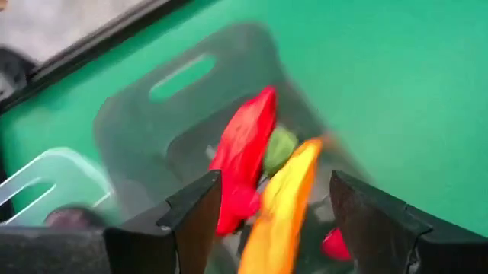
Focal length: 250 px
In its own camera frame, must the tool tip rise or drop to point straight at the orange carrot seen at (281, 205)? Down
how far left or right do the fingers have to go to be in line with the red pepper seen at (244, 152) 0.012 meters left
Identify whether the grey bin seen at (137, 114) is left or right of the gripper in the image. Left
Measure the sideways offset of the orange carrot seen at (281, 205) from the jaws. 0.011 meters right
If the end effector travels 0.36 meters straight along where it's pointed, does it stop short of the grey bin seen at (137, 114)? No
